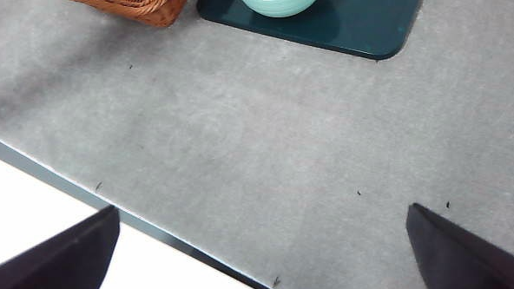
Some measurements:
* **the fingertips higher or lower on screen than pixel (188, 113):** lower
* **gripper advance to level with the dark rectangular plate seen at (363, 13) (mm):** 362
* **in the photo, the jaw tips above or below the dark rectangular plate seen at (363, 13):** below
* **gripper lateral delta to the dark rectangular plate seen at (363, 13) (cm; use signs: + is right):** 11.5
